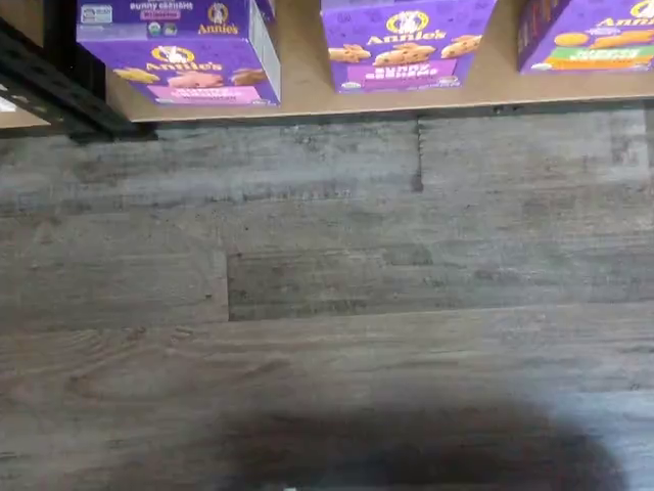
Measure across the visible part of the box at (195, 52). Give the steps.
True size ≈ 17.0 cm
Endpoints: (91, 52), (275, 52)
Size in the image = 275 − 91 = 184 px
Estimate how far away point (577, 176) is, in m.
0.73
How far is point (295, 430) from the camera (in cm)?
72.5
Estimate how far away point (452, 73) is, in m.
0.63
